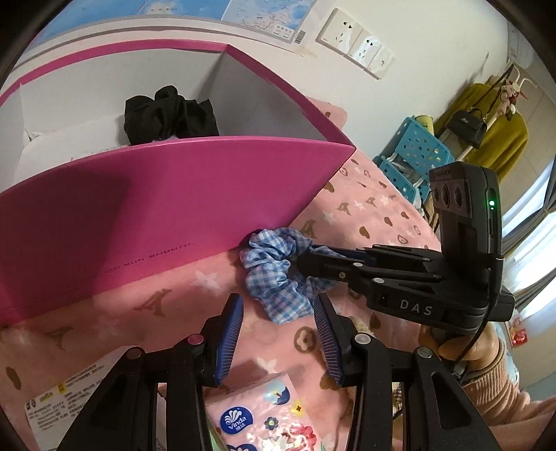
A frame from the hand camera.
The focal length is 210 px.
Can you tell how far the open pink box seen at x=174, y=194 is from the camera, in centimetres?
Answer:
approx. 7.7 centimetres
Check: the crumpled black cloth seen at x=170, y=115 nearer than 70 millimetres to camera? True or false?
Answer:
false
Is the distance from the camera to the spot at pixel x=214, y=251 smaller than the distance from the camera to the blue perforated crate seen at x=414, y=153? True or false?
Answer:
true
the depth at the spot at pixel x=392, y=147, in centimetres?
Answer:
approx. 72.4 centimetres
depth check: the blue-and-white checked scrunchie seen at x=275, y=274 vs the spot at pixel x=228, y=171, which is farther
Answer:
the blue-and-white checked scrunchie seen at x=275, y=274
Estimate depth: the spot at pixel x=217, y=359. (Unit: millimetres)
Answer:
approx. 69 millimetres
